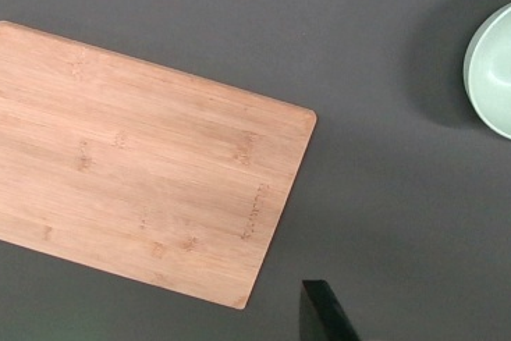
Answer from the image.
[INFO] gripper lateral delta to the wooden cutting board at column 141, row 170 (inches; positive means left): +1.1
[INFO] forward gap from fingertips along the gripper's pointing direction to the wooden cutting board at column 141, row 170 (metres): 0.397
